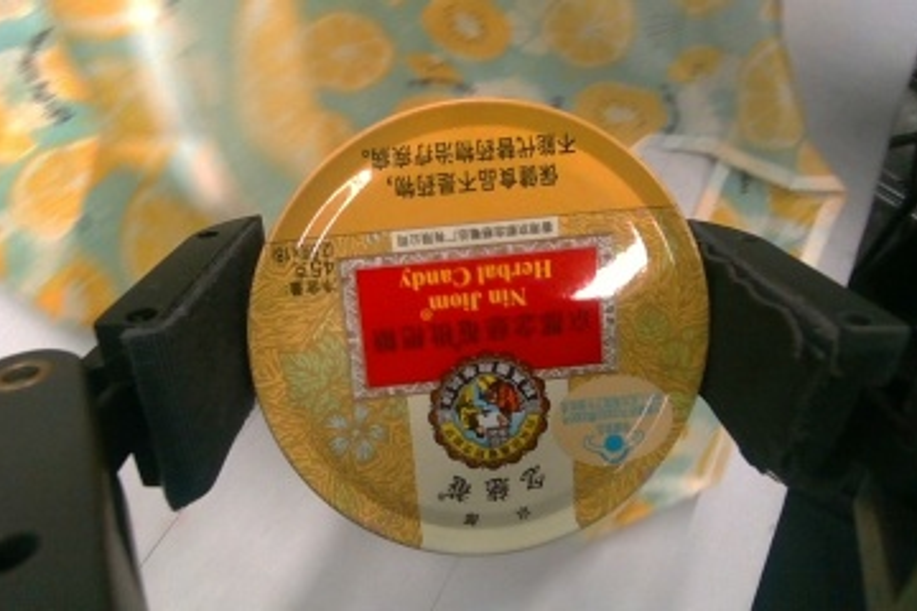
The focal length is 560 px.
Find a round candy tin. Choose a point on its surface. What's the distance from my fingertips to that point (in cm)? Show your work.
Where the fingertips would meet: at (457, 281), depth: about 10.8 cm
Round candy tin: at (480, 301), depth: about 7.7 cm
Ahead = object depth - fingertip depth = 7.7 - 10.8 = -3.1 cm
Right of the fingertips: about 0.2 cm
Down from the fingertips: about 0.4 cm
Total distance = sqrt(ahead^2 + right^2 + down^2) = sqrt((-3.1)^2 + 0.2^2 + 0.4^2) = 3.1 cm
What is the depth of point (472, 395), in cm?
7.8
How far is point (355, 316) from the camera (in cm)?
7.6
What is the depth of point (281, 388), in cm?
7.7
